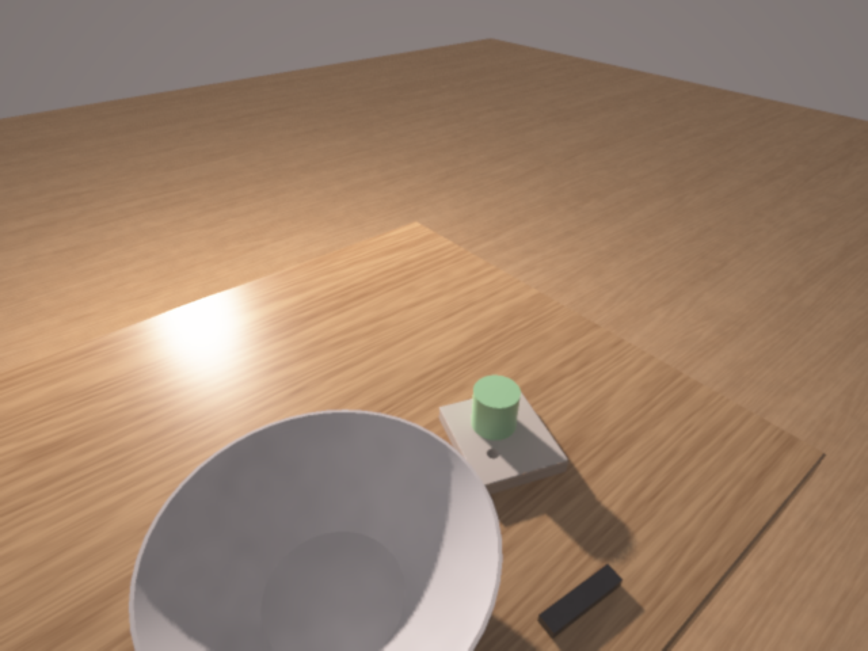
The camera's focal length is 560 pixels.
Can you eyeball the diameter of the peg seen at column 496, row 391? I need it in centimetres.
3.7 cm

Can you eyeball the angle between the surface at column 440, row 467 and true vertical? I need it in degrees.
34 degrees

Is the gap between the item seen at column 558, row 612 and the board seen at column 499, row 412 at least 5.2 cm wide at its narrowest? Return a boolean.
true

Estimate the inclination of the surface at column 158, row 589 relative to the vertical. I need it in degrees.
35 degrees

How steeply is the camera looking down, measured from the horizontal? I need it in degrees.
37 degrees

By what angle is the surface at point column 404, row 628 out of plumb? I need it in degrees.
48 degrees

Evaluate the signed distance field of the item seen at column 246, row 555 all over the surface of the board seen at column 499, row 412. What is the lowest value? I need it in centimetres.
4.6 cm

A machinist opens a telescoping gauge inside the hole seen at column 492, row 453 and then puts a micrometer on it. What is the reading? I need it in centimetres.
1.0 cm

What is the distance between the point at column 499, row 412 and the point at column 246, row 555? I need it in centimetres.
20.2 cm

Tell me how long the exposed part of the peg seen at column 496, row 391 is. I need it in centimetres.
3.6 cm

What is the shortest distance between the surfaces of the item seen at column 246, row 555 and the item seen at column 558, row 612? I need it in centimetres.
5.4 cm

